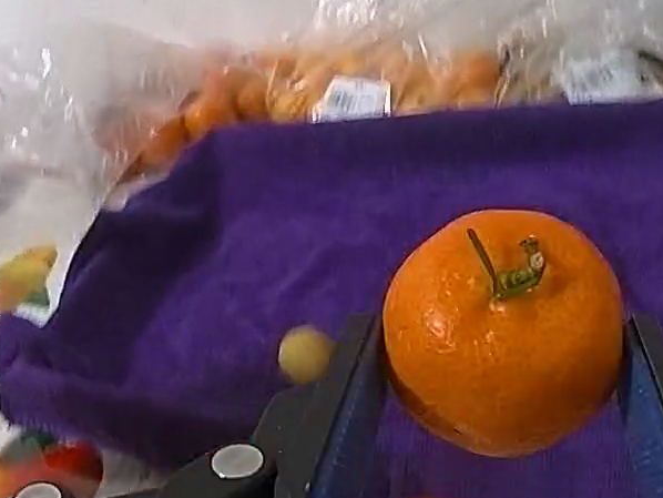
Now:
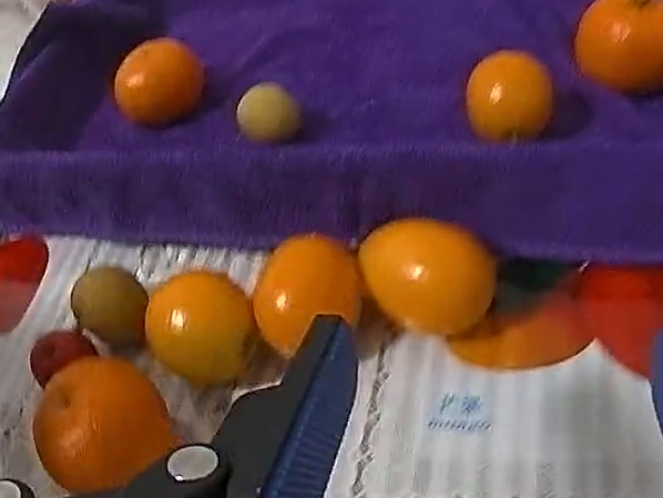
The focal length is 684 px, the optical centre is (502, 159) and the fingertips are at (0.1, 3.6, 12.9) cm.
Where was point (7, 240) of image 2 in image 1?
[63, 445]
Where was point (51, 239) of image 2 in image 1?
[105, 451]
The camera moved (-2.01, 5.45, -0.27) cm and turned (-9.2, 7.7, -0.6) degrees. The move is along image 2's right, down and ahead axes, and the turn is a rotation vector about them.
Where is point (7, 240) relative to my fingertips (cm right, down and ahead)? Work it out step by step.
Match in image 1: (63, 445)
Lens distortion: too large to triangulate
Estimated depth ≈ 23.4 cm
Right of the camera ≈ -21.2 cm
Down from the camera ≈ 3.4 cm
From the fingertips = (right, down, depth) - fingertips = (-21.2, 3.4, 23.4) - (0.1, 3.6, 12.9) = (-21.3, -0.2, 10.5) cm
Is that point where the fingertips would close? no
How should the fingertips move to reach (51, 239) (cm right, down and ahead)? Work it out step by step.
Match in image 1: (105, 451)
Lens distortion: too large to triangulate
Estimated depth ≈ 23.5 cm
Right of the camera ≈ -18.6 cm
Down from the camera ≈ 3.3 cm
From the fingertips = (right, down, depth) - fingertips = (-18.6, 3.3, 23.5) - (0.1, 3.6, 12.9) = (-18.7, -0.3, 10.6) cm
Is that point where the fingertips would close? no
